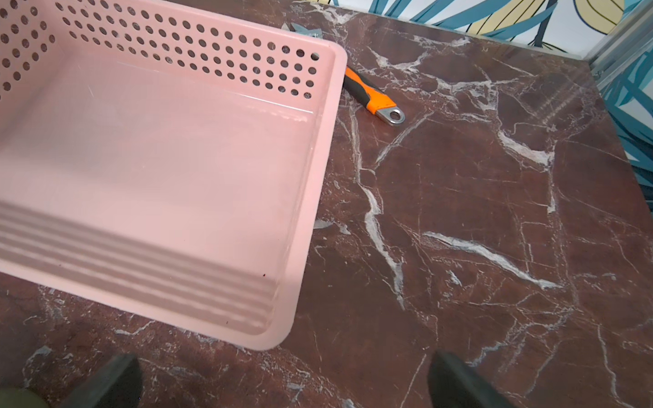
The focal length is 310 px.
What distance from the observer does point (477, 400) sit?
0.265 feet

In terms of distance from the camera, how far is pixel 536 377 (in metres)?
0.280

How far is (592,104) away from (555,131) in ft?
0.298

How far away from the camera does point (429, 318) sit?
0.282 m

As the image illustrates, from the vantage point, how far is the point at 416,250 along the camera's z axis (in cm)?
30.8

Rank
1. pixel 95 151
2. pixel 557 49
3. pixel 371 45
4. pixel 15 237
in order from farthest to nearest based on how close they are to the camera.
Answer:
pixel 557 49 > pixel 371 45 > pixel 95 151 > pixel 15 237

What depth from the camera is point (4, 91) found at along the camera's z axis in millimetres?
262

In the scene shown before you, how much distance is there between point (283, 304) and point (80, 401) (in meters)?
0.118

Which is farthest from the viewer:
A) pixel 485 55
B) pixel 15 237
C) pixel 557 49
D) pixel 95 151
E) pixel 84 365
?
pixel 557 49

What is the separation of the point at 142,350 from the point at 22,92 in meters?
0.288

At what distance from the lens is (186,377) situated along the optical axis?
0.723 ft

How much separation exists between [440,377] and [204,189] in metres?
0.249

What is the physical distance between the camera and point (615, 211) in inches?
14.99

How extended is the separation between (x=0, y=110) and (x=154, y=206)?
190 mm

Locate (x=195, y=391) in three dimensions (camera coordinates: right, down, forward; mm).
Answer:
(-97, 129, 218)

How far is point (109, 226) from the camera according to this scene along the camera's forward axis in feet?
0.824

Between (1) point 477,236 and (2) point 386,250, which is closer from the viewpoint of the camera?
(2) point 386,250

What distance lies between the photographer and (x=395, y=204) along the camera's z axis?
325 mm

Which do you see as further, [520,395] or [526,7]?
[526,7]

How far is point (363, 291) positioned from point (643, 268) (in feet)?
0.945

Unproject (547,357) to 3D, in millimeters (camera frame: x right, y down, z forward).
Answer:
(182, 119, 290)

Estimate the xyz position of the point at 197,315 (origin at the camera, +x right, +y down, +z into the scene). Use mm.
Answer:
(-105, 84, 238)

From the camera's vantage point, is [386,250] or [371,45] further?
[371,45]
